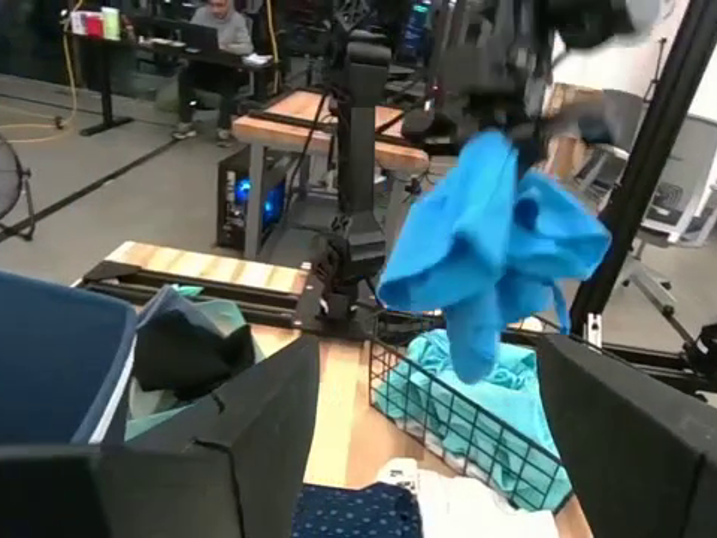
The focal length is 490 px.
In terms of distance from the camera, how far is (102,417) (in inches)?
9.07

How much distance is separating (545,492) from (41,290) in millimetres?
441

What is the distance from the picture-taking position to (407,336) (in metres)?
0.74

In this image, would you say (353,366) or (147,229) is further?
(147,229)

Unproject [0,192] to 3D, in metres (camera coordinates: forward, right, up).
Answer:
(2.464, -1.743, 0.375)

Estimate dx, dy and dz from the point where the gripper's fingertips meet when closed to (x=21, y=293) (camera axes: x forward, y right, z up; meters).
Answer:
(0.181, -0.211, 0.006)

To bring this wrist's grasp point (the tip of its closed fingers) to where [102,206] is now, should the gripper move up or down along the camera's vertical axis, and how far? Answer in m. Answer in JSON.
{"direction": "up", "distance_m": 0.380}

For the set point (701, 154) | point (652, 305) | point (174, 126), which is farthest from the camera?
point (174, 126)

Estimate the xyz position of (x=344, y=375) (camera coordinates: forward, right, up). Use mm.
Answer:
(660, -18, -145)

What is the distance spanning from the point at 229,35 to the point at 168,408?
154.94 inches

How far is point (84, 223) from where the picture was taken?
8.882ft

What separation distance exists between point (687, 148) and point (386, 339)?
2561 millimetres

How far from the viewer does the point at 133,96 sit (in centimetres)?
450.7

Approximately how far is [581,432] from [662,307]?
10.954 feet

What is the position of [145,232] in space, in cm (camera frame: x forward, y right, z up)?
(269.4, -114.7, 19.7)

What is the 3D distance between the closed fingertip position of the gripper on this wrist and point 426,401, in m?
0.46

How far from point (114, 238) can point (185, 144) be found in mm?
1849

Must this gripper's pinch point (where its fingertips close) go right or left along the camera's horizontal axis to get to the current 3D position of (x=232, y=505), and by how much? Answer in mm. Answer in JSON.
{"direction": "left", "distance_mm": 33}

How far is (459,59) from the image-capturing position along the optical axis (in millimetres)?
363

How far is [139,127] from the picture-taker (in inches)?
172.31

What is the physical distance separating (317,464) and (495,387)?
0.21 meters

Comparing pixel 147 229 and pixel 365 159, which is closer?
pixel 365 159

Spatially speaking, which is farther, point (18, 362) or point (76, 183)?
point (76, 183)

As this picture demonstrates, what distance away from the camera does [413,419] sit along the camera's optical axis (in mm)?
563

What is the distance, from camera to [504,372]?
0.54 metres

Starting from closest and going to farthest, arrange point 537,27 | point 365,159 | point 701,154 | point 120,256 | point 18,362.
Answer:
point 18,362, point 537,27, point 365,159, point 120,256, point 701,154

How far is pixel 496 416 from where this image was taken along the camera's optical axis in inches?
17.72
